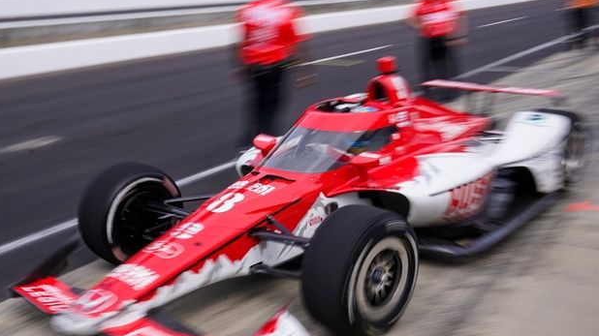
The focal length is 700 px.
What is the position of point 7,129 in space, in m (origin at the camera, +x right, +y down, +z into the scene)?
(-3.65, -0.49, 8.82)

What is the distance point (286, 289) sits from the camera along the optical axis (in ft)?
14.0

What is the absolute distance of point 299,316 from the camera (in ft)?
12.9

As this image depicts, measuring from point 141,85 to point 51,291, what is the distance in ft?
27.0

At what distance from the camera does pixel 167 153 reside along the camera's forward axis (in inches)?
297

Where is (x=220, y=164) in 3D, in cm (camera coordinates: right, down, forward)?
(-81, -4, 719)

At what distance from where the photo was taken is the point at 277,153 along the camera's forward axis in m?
4.64

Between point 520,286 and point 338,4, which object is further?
point 338,4

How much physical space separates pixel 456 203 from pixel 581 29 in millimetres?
12135

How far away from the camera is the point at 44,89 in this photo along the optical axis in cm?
1144

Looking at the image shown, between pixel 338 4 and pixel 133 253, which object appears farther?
pixel 338 4

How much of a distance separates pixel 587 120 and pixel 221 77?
20.6 feet

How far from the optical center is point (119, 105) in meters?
10.2

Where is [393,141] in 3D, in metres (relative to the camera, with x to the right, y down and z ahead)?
(0.64, -0.18, 4.73)

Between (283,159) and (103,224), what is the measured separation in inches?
46.9

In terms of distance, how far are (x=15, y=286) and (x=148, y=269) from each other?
84cm

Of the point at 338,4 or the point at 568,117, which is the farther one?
the point at 338,4

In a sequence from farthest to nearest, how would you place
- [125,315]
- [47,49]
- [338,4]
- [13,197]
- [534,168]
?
1. [338,4]
2. [47,49]
3. [13,197]
4. [534,168]
5. [125,315]

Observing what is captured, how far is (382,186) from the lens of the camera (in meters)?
4.34

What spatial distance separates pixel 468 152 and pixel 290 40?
8.87 ft

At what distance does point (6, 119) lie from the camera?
9.37 meters

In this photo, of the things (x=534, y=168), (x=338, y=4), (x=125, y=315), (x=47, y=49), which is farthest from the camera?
(x=338, y=4)

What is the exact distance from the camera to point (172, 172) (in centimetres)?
688
